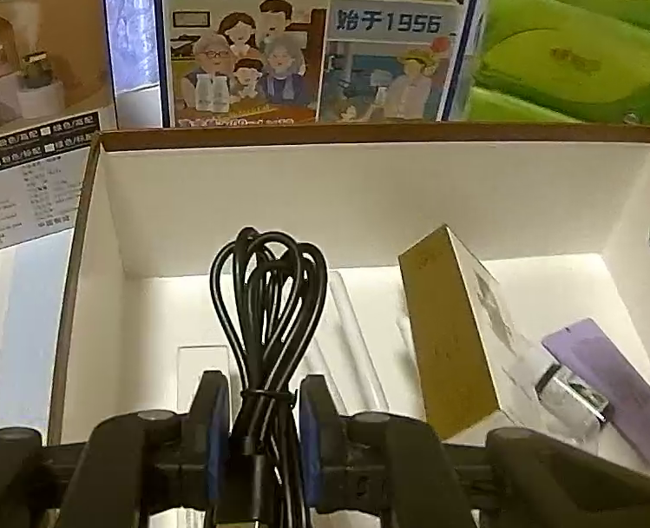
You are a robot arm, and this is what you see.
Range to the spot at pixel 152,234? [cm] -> 37.2 cm.
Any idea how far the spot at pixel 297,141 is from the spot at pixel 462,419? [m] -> roughly 0.164 m
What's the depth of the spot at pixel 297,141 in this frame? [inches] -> The depth is 13.3 in.
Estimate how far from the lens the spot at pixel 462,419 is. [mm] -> The spot at pixel 462,419 sits about 275 mm away.
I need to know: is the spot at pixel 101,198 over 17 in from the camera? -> No
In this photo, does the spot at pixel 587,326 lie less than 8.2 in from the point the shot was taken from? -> No
